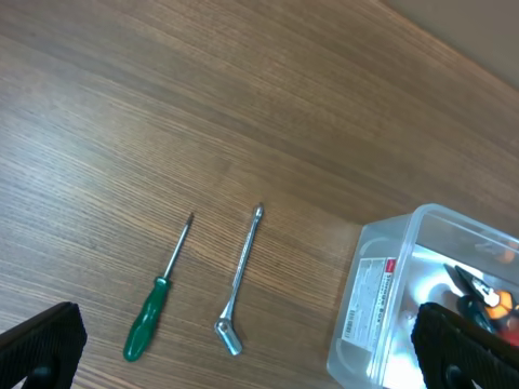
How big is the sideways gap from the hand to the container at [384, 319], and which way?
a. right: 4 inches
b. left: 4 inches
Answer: a
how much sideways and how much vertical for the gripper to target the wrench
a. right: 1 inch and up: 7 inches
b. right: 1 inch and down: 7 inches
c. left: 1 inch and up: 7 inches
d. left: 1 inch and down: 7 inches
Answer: d
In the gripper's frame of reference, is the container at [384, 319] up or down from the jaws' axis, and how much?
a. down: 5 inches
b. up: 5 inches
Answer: a
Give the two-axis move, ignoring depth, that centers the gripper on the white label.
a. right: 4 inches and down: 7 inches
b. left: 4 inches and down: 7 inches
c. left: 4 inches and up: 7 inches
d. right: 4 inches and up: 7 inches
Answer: a
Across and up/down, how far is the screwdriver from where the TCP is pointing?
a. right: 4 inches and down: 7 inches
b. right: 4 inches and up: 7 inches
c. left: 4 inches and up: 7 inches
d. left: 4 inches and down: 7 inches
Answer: d
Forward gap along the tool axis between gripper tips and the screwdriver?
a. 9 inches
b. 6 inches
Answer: b
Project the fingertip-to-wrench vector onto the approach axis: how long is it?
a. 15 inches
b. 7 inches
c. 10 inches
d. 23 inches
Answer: b
